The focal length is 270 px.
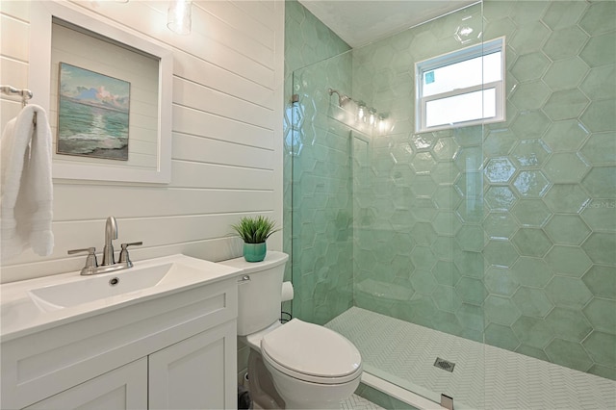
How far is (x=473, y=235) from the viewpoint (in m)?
1.68

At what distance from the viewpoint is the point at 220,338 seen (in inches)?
40.0

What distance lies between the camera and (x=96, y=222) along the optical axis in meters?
1.08

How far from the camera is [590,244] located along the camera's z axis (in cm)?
172

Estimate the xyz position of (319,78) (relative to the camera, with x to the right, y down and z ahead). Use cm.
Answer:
(8, -96, 208)

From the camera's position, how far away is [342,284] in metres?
2.21

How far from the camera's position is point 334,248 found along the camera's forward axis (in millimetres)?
2188

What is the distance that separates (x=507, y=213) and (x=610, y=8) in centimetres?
134

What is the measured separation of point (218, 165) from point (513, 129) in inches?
79.5

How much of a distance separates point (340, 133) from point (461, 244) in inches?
45.0

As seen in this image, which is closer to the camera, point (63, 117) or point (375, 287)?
point (63, 117)

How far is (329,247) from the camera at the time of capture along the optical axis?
7.15ft

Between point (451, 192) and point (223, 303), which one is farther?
point (451, 192)

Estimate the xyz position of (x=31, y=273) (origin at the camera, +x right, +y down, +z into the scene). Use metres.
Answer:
(-0.95, 0.24, 0.94)

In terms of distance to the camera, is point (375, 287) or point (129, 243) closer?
point (129, 243)

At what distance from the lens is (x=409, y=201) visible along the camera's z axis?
6.37ft

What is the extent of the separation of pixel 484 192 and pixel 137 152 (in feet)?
7.33

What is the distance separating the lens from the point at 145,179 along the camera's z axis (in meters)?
1.21

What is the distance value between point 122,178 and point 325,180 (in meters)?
1.35

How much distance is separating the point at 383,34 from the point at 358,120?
0.99 meters

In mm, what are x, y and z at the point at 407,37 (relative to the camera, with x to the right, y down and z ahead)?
(704, -1186, 1936)
